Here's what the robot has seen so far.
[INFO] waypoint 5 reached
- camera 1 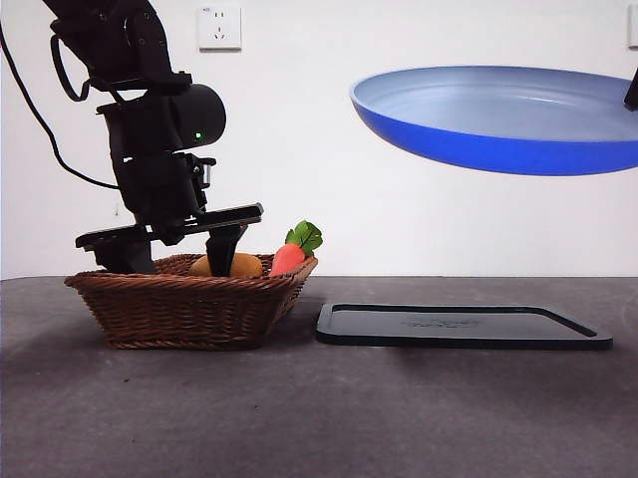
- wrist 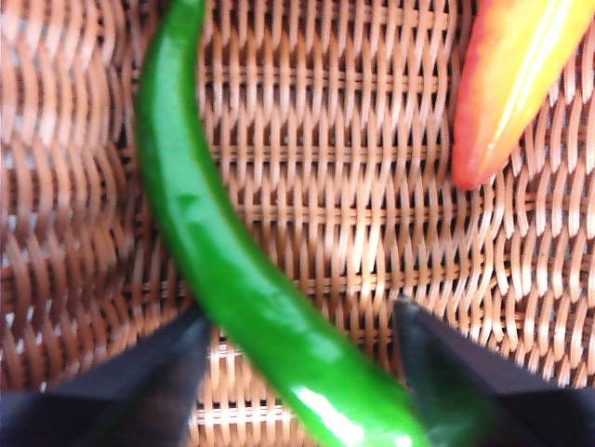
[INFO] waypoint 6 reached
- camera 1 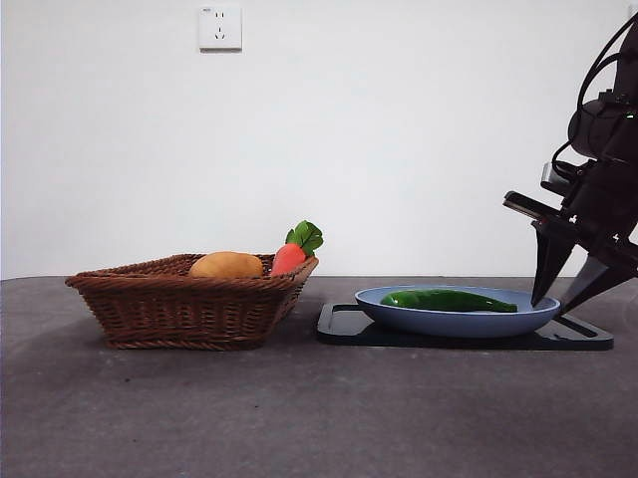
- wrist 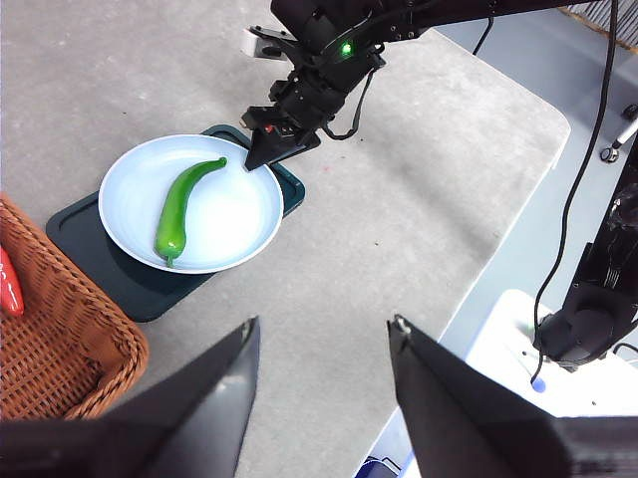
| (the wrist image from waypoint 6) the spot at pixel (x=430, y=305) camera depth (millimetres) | 547 |
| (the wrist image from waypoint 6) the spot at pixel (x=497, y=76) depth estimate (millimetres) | 868 |
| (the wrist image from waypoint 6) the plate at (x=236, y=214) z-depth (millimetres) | 549 |
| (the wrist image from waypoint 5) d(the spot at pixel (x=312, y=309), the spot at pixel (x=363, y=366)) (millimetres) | 20 |
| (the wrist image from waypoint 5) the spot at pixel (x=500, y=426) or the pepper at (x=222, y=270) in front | spot at pixel (x=500, y=426) |
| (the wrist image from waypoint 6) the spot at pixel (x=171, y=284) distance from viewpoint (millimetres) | 480 |
